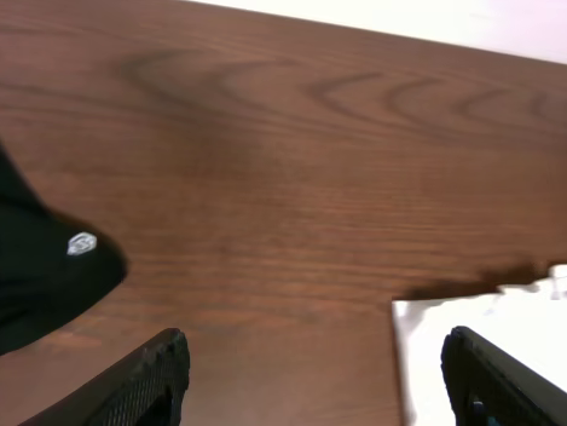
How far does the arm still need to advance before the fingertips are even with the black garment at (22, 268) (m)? 0.170 meters
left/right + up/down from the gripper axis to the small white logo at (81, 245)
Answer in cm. left by 18.3 centimeters / down by 8.6 centimeters
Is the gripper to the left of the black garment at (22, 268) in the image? no
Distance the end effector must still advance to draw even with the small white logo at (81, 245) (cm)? 18.8 centimeters
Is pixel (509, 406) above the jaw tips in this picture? no
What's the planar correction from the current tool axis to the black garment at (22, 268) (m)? left by 0.220 meters / down by 0.095 meters
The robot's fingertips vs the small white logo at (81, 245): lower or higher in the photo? lower
